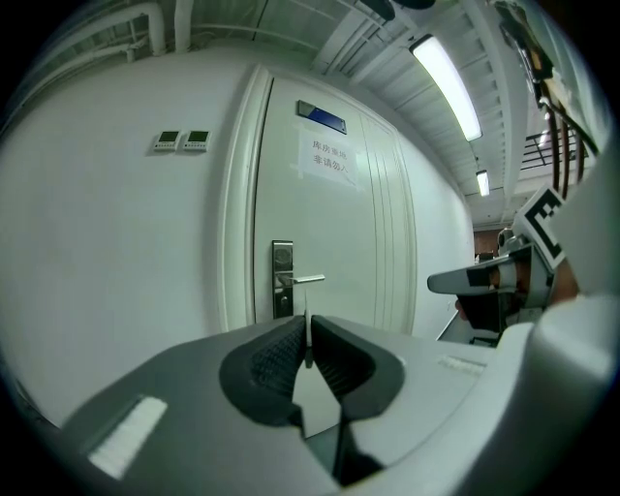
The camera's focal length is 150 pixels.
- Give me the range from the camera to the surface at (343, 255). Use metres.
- ~0.578 m.
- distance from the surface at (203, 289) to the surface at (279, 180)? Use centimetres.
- ~42.1 cm.
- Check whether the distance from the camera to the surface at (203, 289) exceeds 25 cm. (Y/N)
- Y.
